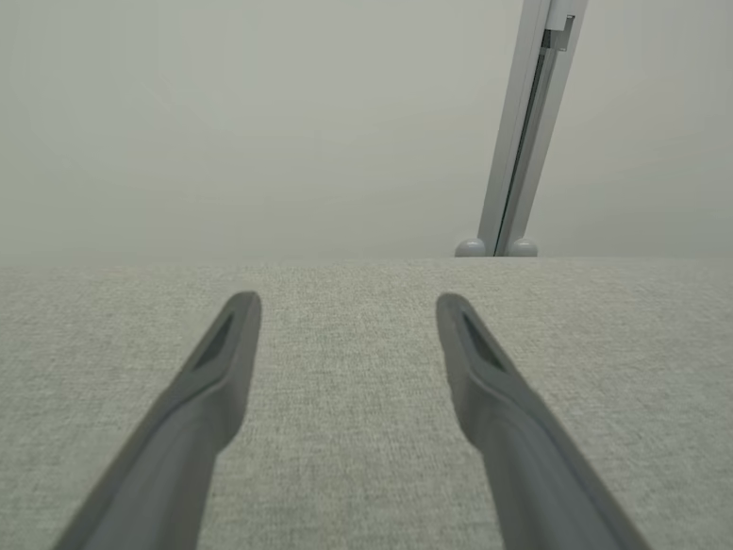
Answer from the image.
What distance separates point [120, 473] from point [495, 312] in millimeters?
198 mm
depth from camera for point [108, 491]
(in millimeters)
60 mm
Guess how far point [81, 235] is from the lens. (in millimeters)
545 mm
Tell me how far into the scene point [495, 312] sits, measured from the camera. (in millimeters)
234 mm
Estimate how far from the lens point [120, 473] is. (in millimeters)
63 mm
